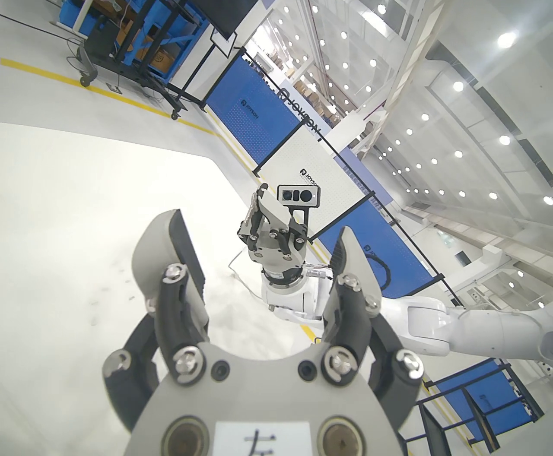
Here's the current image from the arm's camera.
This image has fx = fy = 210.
depth of point (389, 156)
A rough figure will do.
=> 6.2 meters.
depth of point (260, 166)
A rough figure will do.
=> 3.3 meters.
depth of point (349, 194)
A rough figure will do.
=> 2.9 meters.
depth of point (255, 103)
A rough figure will do.
=> 3.1 meters.
